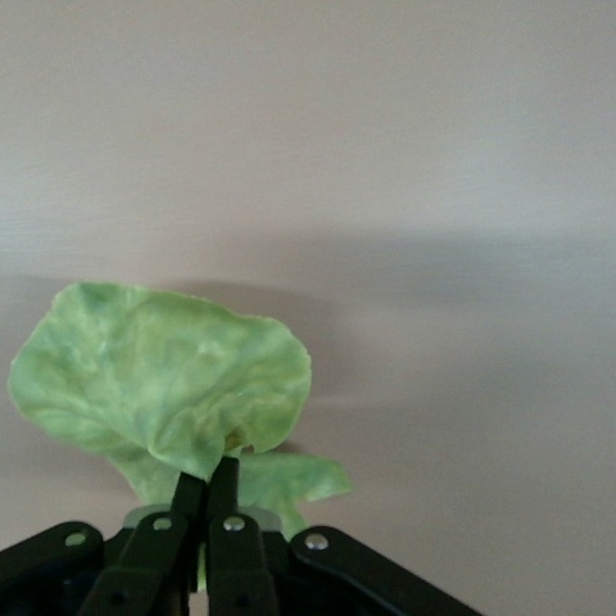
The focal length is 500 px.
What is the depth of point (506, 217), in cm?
20.9
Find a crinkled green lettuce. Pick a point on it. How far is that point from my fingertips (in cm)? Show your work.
Where the fingertips would meet: at (210, 501), depth ≈ 16.4 cm
Crinkled green lettuce: at (162, 377), depth ≈ 14.9 cm
Ahead = object depth − fingertip depth = 14.9 − 16.4 = -1.5 cm
Right of the fingertips ≈ -1.3 cm
Down from the fingertips ≈ -4.3 cm
Total distance = √(ahead² + right² + down²) = √((-1.5)² + (-1.3)² + (-4.3)²) = 4.7 cm
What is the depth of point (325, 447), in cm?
21.8
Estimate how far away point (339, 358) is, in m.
0.214
